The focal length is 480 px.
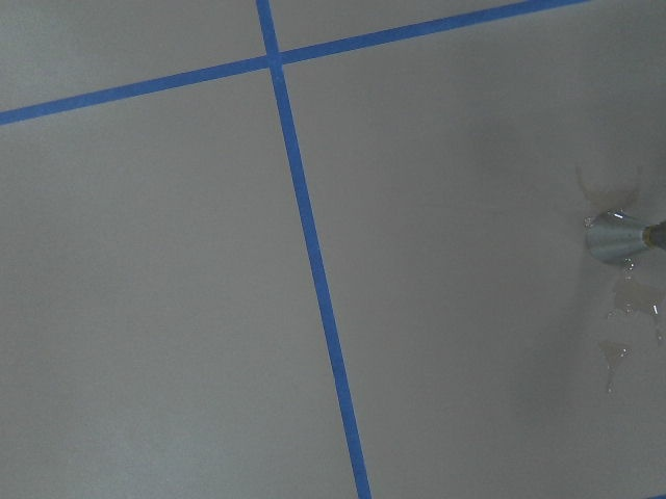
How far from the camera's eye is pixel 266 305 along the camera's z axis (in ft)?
1.246

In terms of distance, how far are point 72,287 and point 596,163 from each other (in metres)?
0.422

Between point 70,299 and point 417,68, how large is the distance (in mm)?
328

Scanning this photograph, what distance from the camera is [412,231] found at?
0.379 meters

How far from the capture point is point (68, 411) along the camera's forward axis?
0.381 m

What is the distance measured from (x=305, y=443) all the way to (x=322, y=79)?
0.937ft

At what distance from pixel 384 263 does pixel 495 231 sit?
0.297 feet

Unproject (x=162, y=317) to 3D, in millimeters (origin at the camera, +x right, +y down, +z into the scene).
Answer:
(-134, 52, 380)

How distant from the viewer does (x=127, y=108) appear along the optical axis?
14.96 inches

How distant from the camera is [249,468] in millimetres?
379

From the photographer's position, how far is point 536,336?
378 millimetres

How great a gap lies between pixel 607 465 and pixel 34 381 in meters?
0.455

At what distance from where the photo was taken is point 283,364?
1.245 feet

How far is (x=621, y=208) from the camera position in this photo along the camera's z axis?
1.236 feet

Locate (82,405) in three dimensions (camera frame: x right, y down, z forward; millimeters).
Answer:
(-198, 121, 381)

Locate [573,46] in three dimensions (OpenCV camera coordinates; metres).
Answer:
(0.188, -0.161, 0.376)

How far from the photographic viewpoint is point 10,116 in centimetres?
38.0

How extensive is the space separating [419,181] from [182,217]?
188mm
